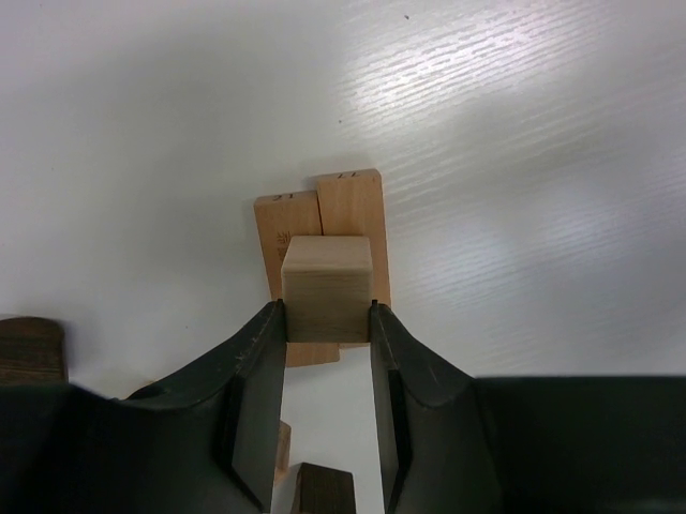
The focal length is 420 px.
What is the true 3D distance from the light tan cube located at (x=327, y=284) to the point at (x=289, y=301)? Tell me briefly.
About 14 millimetres.
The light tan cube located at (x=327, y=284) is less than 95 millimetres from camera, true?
no
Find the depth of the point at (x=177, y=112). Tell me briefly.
About 156 millimetres.
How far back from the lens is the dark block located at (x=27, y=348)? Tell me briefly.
I'd say 170 millimetres.
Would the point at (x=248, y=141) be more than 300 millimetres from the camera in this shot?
no
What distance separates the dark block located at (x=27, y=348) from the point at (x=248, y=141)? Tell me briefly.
roughly 124 millimetres
